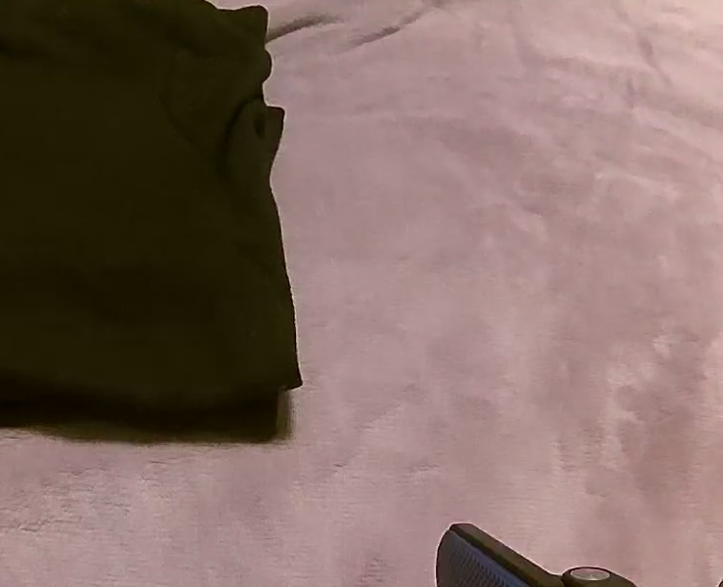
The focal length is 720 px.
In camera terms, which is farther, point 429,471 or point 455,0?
point 455,0

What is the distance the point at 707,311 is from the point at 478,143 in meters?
0.147

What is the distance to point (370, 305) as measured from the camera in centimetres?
30.3

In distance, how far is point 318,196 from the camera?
0.337 metres

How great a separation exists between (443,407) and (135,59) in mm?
216

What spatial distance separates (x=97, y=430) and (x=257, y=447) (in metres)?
0.058

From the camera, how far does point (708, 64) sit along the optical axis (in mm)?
488

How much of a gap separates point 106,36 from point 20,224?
0.126 meters

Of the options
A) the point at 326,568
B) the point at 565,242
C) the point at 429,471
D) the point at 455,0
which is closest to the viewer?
the point at 326,568

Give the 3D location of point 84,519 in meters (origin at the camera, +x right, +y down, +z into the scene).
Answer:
(-0.092, 0.076, 0.224)

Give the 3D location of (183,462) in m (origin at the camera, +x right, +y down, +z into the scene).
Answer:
(-0.061, 0.059, 0.244)

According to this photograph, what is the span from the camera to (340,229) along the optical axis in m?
0.326

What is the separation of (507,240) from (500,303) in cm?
3.9

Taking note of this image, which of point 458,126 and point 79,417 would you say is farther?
point 458,126

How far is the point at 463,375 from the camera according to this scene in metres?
0.290

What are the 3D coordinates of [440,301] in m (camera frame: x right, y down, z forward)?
(0.034, 0.003, 0.311)

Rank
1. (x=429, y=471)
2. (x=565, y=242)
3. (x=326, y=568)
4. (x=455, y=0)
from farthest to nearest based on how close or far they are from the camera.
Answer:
(x=455, y=0), (x=565, y=242), (x=429, y=471), (x=326, y=568)

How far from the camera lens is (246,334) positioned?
24.8cm

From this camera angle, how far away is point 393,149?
365 mm

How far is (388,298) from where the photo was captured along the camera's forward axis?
307 millimetres

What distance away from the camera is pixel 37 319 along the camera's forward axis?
9.52 inches

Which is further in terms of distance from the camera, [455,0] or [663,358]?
[455,0]
